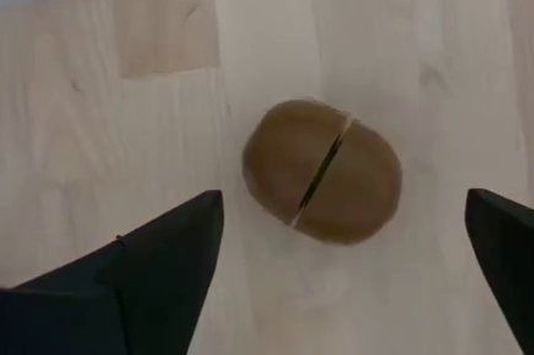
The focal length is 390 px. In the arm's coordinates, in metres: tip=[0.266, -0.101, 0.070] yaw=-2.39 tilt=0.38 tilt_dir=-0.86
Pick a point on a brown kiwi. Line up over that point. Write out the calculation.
Brown kiwi: at (321, 165)
Where the gripper would land: (333, 188)
Gap right in the picture ≈ -0.005 m
Gap up in the picture ≈ 0.008 m
Picture right, in the arm's axes = (cos(yaw), sin(yaw)) = (cos(-2.39), sin(-2.39)) = (-0.731, -0.683)
Picture up, in the arm's axes = (-sin(yaw), cos(yaw)) = (0.683, -0.731)
Move = gap right * picture right + gap up * picture up = -0.005 * (-0.731, -0.683) + 0.008 * (0.683, -0.731) = (0.009, -0.002) m
Target = tip + move = (0.266, -0.101) + (0.009, -0.002) = (0.275, -0.103) m
Length of the move = sqrt(0.009^2 + (-0.002)^2) = 0.009 m
Lined up to begin with (within 0.02 m)? 0.009 < 0.02, so yes
